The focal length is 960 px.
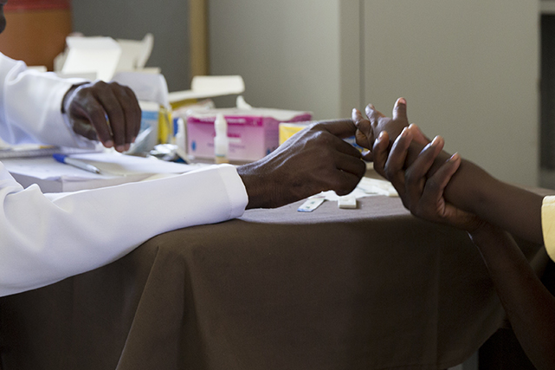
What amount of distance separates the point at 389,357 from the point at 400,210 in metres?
0.18

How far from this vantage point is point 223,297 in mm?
1034

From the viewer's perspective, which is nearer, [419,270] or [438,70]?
[419,270]

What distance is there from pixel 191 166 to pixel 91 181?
0.23 m

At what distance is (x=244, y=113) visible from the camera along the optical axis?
172 cm

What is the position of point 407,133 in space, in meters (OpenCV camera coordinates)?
(0.14, -0.06, 1.06)

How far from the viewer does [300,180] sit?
3.75 ft

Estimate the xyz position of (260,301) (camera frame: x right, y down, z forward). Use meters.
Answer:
(-0.02, 0.13, 1.05)

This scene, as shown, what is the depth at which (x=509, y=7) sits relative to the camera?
92.9 inches

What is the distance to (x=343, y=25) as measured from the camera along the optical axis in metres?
2.19

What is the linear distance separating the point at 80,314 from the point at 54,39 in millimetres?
1411

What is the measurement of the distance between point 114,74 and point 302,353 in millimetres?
1115

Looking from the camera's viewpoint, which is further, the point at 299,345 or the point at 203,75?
the point at 203,75

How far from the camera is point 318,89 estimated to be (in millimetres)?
2292

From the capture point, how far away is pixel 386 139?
3.57 feet

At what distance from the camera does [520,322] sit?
1100 millimetres

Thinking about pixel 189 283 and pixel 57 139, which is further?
pixel 57 139

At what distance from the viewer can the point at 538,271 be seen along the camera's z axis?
1244mm

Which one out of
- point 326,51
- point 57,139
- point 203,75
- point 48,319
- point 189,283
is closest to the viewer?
point 189,283

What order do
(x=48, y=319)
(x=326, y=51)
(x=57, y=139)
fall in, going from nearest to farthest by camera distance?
(x=48, y=319), (x=57, y=139), (x=326, y=51)

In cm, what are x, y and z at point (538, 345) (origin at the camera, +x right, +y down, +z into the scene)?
(31, 19, 111)

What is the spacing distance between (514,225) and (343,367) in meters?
0.28

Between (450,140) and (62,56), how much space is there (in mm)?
953
